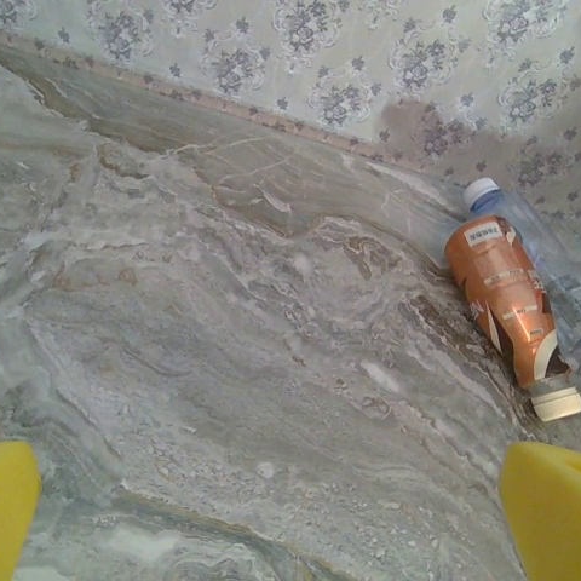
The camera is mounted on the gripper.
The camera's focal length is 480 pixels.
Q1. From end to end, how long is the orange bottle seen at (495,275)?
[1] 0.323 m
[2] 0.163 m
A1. 2

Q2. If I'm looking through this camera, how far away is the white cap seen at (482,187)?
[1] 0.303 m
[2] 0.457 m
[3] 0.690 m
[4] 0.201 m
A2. 2

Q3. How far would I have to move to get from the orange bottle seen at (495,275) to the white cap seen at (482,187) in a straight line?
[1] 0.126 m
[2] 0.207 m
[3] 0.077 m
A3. 1

